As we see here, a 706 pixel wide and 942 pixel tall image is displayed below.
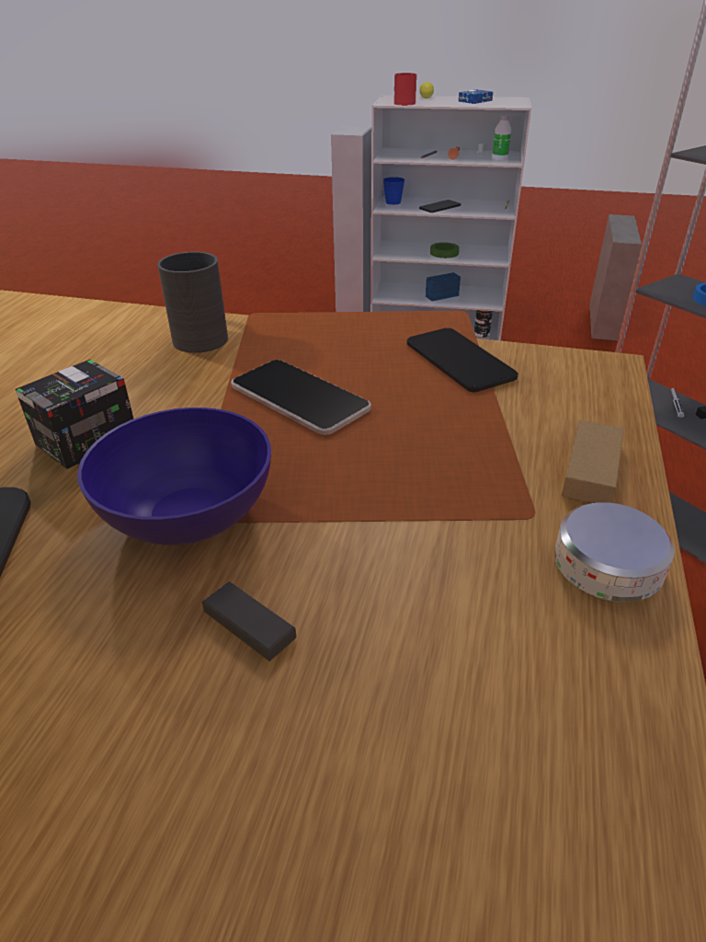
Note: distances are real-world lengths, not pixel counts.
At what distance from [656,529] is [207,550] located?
36.4 centimetres

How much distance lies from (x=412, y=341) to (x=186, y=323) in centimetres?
28.4

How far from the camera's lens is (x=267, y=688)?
45.0 centimetres

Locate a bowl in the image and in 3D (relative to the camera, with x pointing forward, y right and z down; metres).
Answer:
(176, 474), at (0.624, -0.166, 0.003)

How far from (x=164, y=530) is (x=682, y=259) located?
1597 millimetres

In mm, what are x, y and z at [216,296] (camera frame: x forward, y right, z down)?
(823, -170, -216)

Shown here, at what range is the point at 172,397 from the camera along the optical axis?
758 mm

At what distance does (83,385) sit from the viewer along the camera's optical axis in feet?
2.12

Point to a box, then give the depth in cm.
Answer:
(74,409), 63.0 cm

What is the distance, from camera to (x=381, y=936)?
33.4 cm

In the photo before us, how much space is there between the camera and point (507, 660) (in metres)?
0.47

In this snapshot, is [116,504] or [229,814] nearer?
[229,814]

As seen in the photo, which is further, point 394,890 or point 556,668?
point 556,668

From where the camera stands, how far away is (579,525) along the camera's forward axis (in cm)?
52.5

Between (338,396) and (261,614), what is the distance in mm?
319

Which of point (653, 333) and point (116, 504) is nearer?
point (116, 504)

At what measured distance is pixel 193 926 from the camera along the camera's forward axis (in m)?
0.34

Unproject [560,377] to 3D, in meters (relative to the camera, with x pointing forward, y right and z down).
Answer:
(0.785, 0.246, -0.111)

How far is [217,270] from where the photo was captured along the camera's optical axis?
0.81 m
